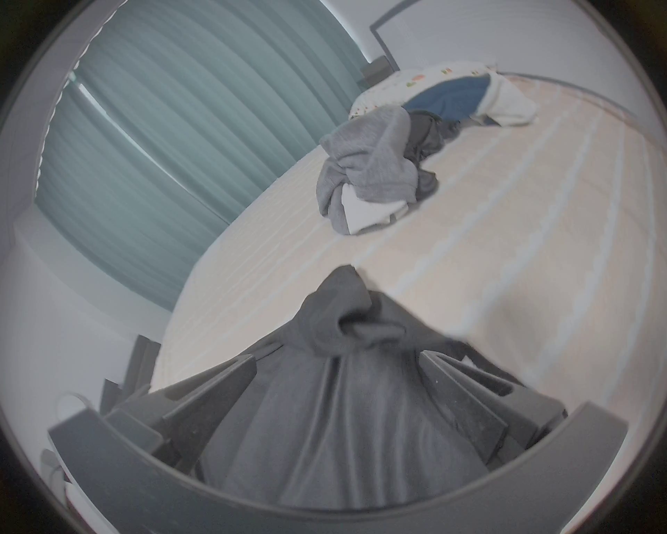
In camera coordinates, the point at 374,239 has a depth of 26.1cm.
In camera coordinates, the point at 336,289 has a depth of 18.7cm.
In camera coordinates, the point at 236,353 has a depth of 30.0cm.
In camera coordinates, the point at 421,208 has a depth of 23.9cm.
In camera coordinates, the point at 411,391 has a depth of 13.1cm.
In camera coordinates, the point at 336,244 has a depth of 30.4cm.
